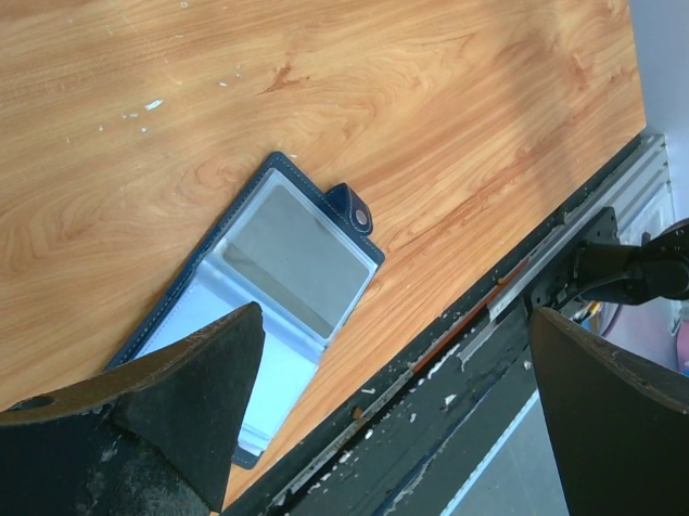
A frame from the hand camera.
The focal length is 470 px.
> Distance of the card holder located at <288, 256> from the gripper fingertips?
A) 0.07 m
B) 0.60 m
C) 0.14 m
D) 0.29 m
C
